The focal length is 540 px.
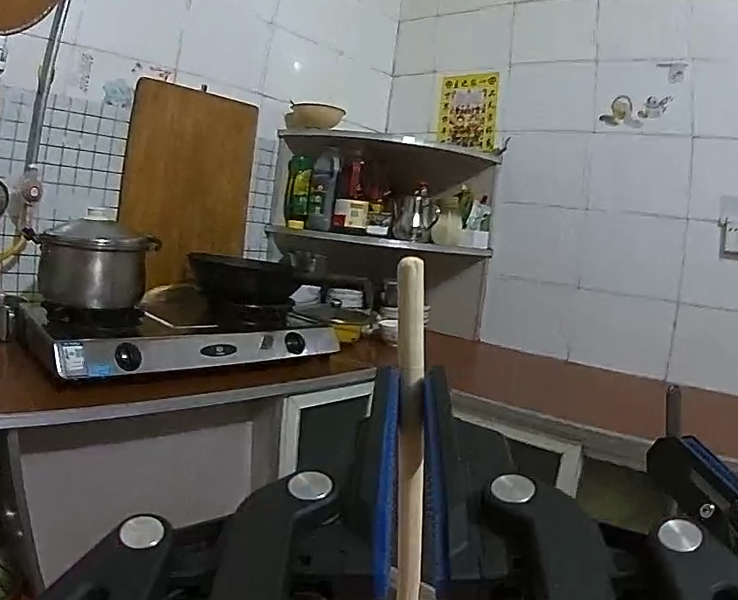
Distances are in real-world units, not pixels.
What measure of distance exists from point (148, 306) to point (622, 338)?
135.2 cm

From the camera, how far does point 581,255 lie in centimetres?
160.6

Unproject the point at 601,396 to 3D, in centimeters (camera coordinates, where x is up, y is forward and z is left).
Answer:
(-24.9, 123.8, -56.9)

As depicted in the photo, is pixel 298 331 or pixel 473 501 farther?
pixel 298 331

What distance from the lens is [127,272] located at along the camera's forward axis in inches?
40.45

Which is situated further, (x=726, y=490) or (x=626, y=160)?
(x=626, y=160)

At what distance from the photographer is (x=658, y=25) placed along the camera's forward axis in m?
1.37

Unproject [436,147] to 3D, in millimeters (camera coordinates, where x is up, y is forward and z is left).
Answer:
(479, 1640, -209)

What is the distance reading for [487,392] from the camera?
1.23 meters

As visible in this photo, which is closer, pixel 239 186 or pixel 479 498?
pixel 479 498

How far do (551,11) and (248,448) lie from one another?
5.497ft

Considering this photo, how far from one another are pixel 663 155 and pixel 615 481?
0.98 meters

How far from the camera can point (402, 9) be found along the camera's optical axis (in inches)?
80.83

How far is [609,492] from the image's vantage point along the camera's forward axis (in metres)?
1.02

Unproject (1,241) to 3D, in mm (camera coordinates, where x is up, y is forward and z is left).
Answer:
(122, 1120, 925)

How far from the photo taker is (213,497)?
1.14 meters

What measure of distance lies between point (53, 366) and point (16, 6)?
35.46 inches

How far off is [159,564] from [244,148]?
65.83 inches

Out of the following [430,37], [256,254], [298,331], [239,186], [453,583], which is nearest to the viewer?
[453,583]

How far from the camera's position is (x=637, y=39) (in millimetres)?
1424

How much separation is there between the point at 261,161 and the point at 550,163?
950mm

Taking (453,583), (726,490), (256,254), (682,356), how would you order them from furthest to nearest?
(256,254) → (682,356) → (726,490) → (453,583)

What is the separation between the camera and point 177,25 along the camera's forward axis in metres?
1.36
